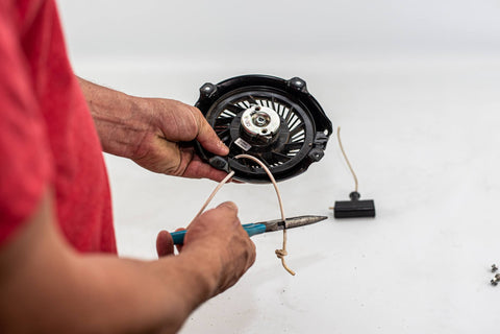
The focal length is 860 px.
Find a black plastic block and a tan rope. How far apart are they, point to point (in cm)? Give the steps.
Black plastic block: at (354, 209), depth ≈ 136.1 cm
Tan rope: at (280, 203), depth ≈ 114.1 cm
Difference across the image ≈ 12.6 cm
Depth difference = 136.1 − 114.1 = 22.0 cm
Total distance = √(difference across the image² + depth difference²) = √(12.6² + 22.0²) = 25.4 cm
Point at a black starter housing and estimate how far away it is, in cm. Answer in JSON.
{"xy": [273, 146], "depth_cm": 128.1}
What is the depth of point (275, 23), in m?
1.636
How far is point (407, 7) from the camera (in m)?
1.624
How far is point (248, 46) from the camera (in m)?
1.660
